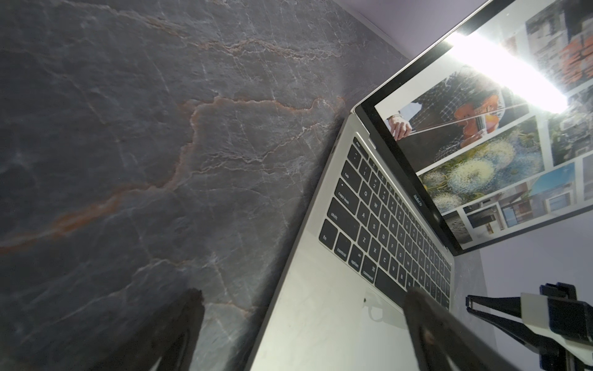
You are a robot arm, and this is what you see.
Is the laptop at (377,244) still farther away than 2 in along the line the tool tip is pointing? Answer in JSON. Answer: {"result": true}
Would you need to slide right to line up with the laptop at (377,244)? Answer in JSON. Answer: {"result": true}
